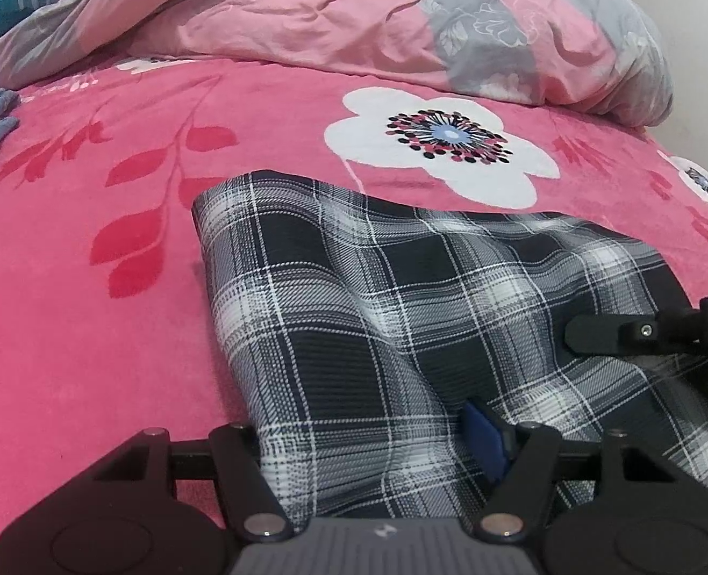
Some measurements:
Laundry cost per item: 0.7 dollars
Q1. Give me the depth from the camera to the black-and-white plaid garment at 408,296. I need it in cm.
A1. About 15.6 cm from the camera.

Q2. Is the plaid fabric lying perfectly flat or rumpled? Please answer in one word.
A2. Rumpled

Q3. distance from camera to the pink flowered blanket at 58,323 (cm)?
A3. It's roughly 16.1 cm from the lens.

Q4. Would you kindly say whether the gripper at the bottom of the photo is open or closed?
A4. The gripper is open, with its two sides spread apart.

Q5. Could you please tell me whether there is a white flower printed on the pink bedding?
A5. Yes, a white flower is printed on the pink bedding.

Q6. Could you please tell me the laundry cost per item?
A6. The laundry cost per item is 0.7 dollars.

